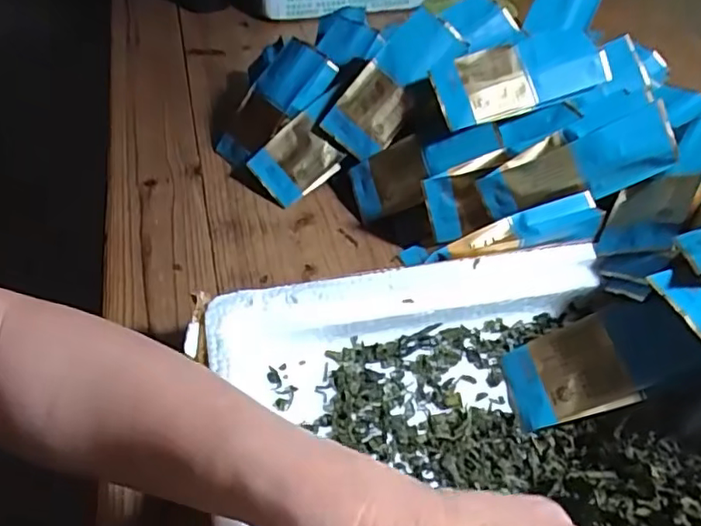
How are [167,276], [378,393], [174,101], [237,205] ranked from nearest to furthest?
[378,393], [167,276], [237,205], [174,101]

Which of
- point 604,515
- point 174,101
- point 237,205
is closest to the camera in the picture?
point 604,515

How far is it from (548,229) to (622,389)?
5.00 inches

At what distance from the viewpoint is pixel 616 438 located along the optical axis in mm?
323

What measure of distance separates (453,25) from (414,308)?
26.9 cm

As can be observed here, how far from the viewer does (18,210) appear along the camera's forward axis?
1603mm

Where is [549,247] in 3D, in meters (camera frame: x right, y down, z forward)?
(0.139, -0.011, 0.424)

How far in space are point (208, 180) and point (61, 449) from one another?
316 mm

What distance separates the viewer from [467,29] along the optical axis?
1.749 feet

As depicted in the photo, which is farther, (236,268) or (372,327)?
(236,268)

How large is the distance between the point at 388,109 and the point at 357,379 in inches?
9.78

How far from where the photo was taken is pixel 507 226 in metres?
0.42

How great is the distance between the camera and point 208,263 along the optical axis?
0.48 meters

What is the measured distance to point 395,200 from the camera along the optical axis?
1.657ft

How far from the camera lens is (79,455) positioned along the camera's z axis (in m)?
0.26

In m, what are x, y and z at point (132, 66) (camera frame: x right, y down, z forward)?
(-0.256, -0.232, 0.716)

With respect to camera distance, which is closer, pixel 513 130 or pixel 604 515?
pixel 604 515

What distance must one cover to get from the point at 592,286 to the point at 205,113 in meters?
0.45

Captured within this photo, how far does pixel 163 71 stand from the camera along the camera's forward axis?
0.68 m

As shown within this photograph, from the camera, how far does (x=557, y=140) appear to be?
1.398 feet

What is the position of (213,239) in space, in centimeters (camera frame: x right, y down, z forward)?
(-11.1, -1.9, 49.1)

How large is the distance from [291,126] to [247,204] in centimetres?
8.0

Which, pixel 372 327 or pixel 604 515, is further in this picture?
pixel 372 327
